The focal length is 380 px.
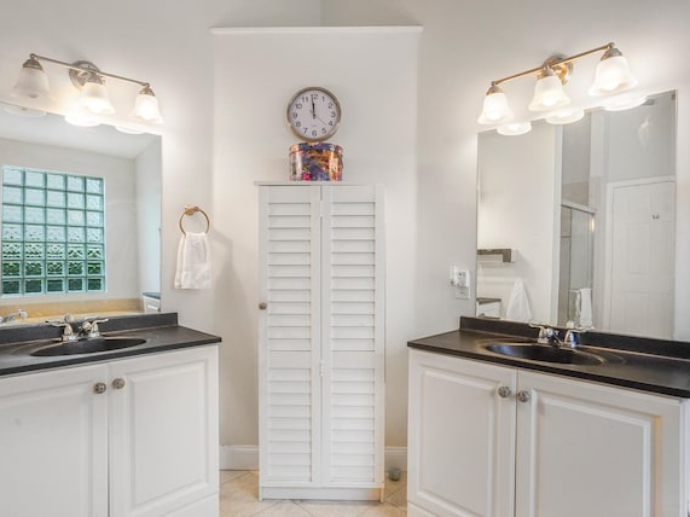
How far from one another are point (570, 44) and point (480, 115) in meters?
0.48

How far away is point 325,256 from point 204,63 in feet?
4.54

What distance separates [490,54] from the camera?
2.07 m

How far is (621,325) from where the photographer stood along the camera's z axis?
168cm

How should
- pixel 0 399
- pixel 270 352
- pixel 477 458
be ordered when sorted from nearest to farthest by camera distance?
pixel 0 399 < pixel 477 458 < pixel 270 352

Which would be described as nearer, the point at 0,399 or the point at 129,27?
the point at 0,399

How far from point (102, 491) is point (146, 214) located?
4.30 feet

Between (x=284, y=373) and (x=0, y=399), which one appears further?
(x=284, y=373)

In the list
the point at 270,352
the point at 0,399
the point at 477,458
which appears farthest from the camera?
the point at 270,352

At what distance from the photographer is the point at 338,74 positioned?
225 cm

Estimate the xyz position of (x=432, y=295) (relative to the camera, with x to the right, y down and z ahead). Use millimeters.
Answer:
(506, 216, 2239)

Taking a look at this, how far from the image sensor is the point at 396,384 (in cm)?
229

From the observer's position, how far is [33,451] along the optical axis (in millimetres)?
1278

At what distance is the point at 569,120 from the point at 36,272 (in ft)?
8.52

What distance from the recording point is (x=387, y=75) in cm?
225

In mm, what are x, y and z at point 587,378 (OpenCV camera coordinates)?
(811, 403, 1304)

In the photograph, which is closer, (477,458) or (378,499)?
(477,458)

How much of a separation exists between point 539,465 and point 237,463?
1674 mm

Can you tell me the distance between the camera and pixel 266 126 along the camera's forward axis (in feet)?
7.36

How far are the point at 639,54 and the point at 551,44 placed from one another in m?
0.38

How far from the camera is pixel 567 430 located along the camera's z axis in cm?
135

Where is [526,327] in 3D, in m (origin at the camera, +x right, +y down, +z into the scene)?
(0.90, 0.34, 1.92)

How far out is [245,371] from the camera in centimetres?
227
